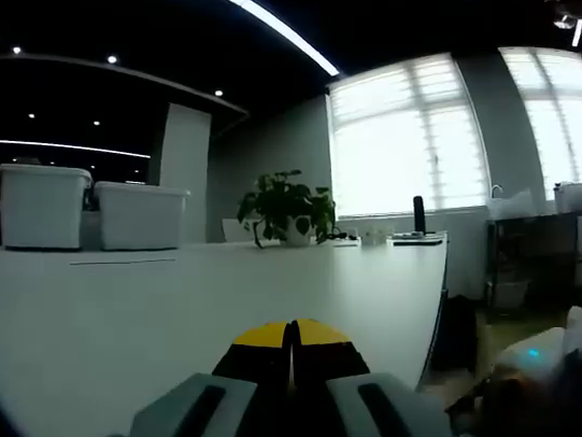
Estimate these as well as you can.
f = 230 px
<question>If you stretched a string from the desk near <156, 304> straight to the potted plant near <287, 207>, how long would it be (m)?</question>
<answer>0.73</answer>
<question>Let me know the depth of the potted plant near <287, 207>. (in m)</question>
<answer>0.91</answer>
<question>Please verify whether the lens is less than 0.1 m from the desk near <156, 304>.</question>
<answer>No</answer>
